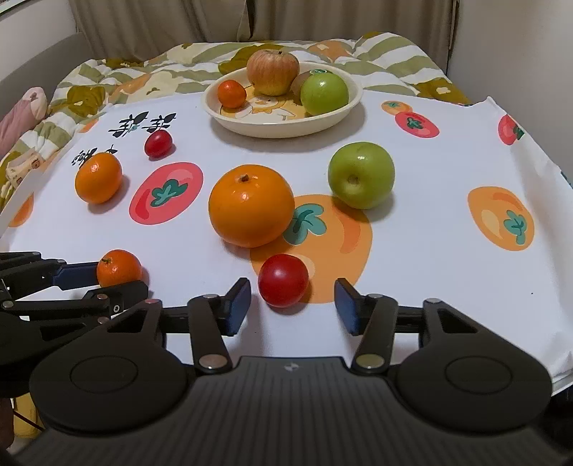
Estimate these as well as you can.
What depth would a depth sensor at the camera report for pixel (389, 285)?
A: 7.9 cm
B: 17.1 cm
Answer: B
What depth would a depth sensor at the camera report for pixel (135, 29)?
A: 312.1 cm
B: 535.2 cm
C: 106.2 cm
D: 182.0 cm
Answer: C
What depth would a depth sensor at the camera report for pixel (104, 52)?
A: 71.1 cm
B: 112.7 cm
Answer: B
